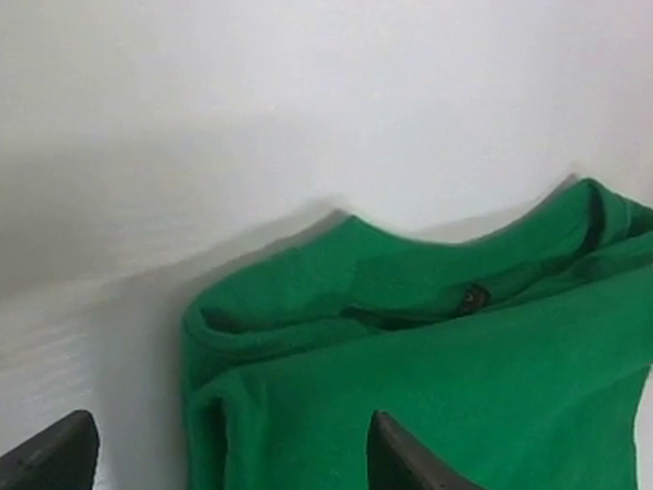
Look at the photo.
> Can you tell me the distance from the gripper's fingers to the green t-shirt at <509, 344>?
Approximately 11.2 centimeters
